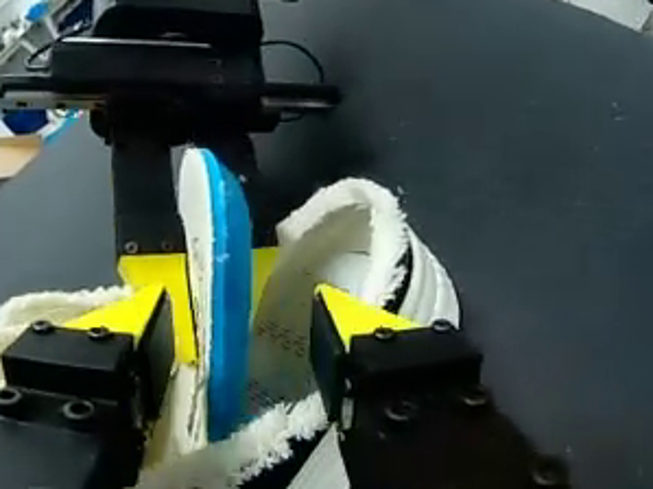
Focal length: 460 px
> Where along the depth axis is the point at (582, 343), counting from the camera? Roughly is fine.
Approx. 13 centimeters
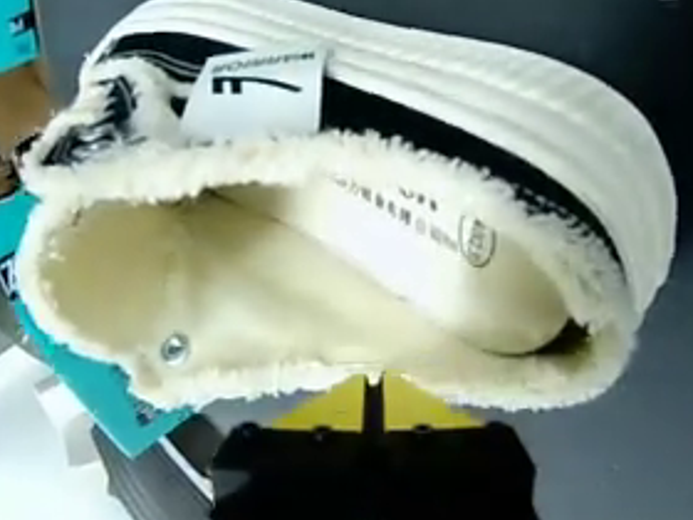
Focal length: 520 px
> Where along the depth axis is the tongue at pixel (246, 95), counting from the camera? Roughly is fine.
Approx. 12 centimeters
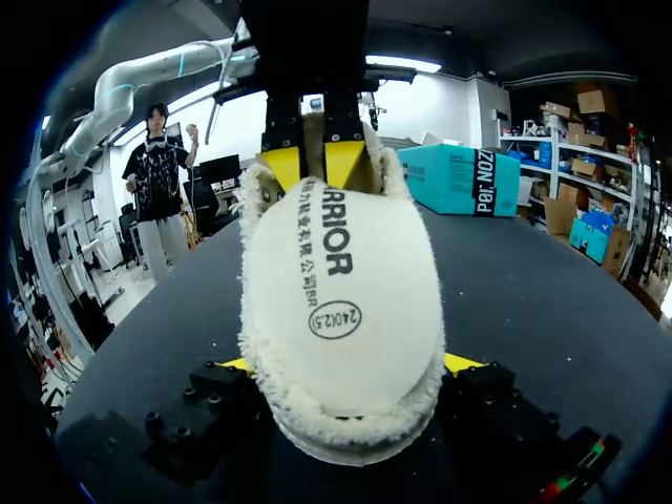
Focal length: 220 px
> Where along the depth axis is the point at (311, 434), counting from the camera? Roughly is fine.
Approx. 5 centimeters
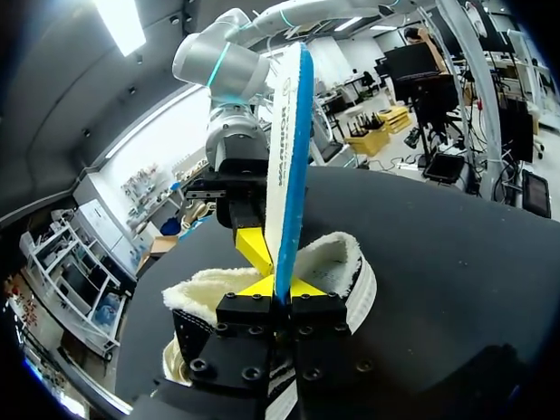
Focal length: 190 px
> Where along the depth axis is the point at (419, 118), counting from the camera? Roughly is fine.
Approx. 108 centimeters
